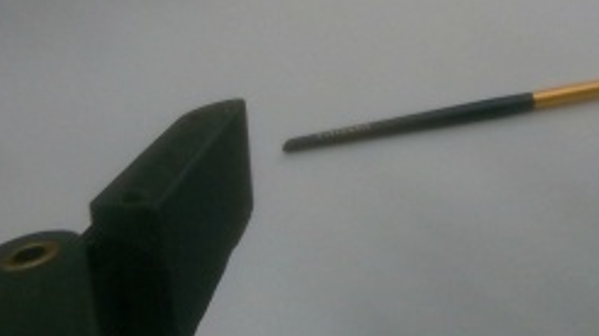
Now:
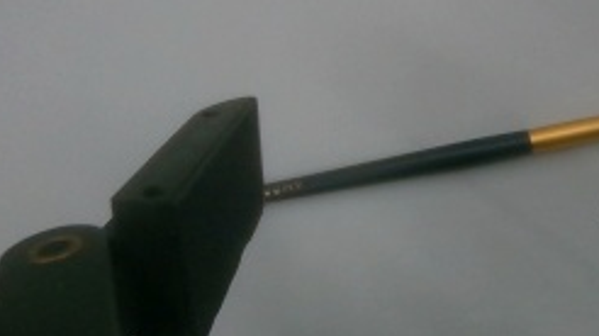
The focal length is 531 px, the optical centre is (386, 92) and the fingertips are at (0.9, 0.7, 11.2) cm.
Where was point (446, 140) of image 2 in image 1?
[453, 100]
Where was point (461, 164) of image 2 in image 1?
[471, 118]
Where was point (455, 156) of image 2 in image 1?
[465, 112]
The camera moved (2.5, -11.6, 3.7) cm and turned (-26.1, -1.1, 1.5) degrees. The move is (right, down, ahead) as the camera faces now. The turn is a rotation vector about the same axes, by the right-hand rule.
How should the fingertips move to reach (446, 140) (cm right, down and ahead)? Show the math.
In image 1: (453, 100)
Lens distortion: small
Corrected for the turn = (453, 100) rotated by (26.1, 1.1, -1.5) degrees = (468, -161)
Disparity in y = -161 - 140 = -301 px
Pixels from centre = -161 - 92 = -253 px
Depth = (focal length * move down - pixels from centre * move ahead) / disparity = (531 * (-11.6) - (-253) * 3.7) / (-301) = (-6159.6 - (-936.1)) / (-301) = -5223.5 / (-301) = 17.4 cm
Right of the camera = (x - centre x) * depth / focal length = (446 - 386) * 17.4 / 531 = 2.0 cm
Down from the camera = (y - centre y) * depth / focal length = (140 - 92) * 17.4 / 531 = 1.6 cm
From the fingertips = (right, down, depth) - fingertips = (2.0, 1.6, 17.4) - (0.9, 0.7, 11.2) = (1.1, 0.9, 6.2) cm
If I closed now, would that point be between the fingertips? no
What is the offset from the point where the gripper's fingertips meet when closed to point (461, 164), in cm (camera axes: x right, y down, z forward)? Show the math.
In image 1: (471, 118)
Lens distortion: small
Corrected for the turn = (471, 118) rotated by (26.1, 1.1, -1.5) degrees = (487, -140)
Disparity in y = -140 - 164 = -304 px
Pixels from centre = -140 - 92 = -232 px
Depth = (focal length * move down - pixels from centre * move ahead) / disparity = (531 * (-11.6) - (-232) * 3.7) / (-304) = (-6159.6 - (-858.4)) / (-304) = -5301.2 / (-304) = 17.4 cm
Right of the camera = (x - centre x) * depth / focal length = (461 - 386) * 17.4 / 531 = 2.5 cm
Down from the camera = (y - centre y) * depth / focal length = (164 - 92) * 17.4 / 531 = 2.4 cm
From the fingertips = (right, down, depth) - fingertips = (2.5, 2.4, 17.4) - (0.9, 0.7, 11.2) = (1.6, 1.7, 6.2) cm
If I closed now, would that point be between the fingertips? no
